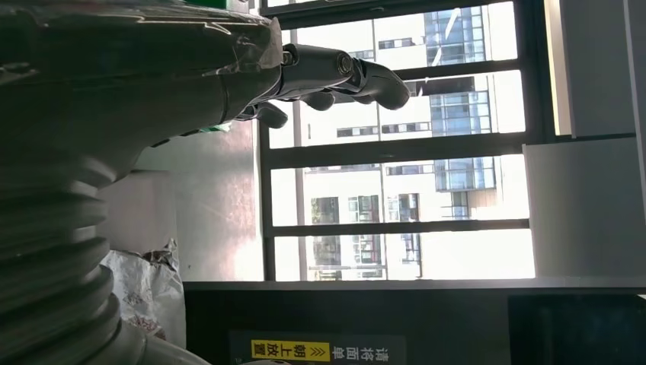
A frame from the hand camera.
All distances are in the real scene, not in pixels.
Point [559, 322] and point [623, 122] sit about 1.739 m from each other.
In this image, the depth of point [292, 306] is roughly 0.347 m.
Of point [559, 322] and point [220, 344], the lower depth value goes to point [559, 322].
